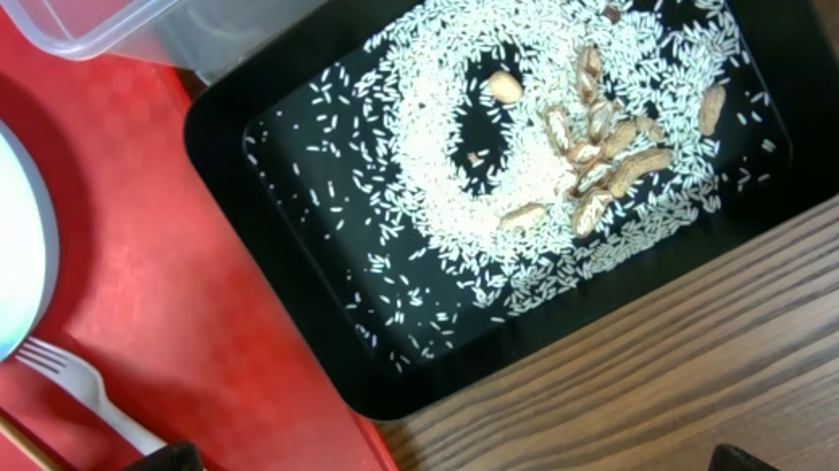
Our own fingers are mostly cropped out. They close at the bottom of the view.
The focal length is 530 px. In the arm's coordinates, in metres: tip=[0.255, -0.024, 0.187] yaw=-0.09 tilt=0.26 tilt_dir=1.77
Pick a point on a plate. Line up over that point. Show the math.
Plate: pixel (0, 247)
Spot straight below the gripper: (481, 275)
Error right in the image ≈ -0.288 m
Error up in the image ≈ 0.011 m
Image right, in the arm's axes = (cos(yaw), sin(yaw)) = (cos(-0.09), sin(-0.09)) = (0.996, -0.090)
Image up, in the arm's axes = (-sin(yaw), cos(yaw)) = (0.090, 0.996)
Move = error right * image right + error up * image up = -0.288 * (0.996, -0.090) + 0.011 * (0.090, 0.996) = (-0.286, 0.037) m
Goal = tip + move = (0.255, -0.024) + (-0.286, 0.037) = (-0.031, 0.013) m
Distance to move = sqrt((-0.286)^2 + 0.037^2) = 0.288 m
Already lined up (within 0.02 m)? 0.288 >= 0.02, so no
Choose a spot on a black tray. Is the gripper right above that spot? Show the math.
Black tray: pixel (822, 129)
Spot straight below the gripper: (481, 275)
Error right in the image ≈ 0.157 m
Error up in the image ≈ 0.076 m
Image right, in the arm's axes = (cos(yaw), sin(yaw)) = (cos(-0.09), sin(-0.09)) = (0.996, -0.090)
Image up, in the arm's axes = (-sin(yaw), cos(yaw)) = (0.090, 0.996)
Move = error right * image right + error up * image up = 0.157 * (0.996, -0.090) + 0.076 * (0.090, 0.996) = (0.163, 0.062) m
Goal = tip + move = (0.255, -0.024) + (0.163, 0.062) = (0.418, 0.038) m
Distance to move = sqrt(0.163^2 + 0.062^2) = 0.174 m
Lined up (within 0.02 m)? 0.174 >= 0.02, so no
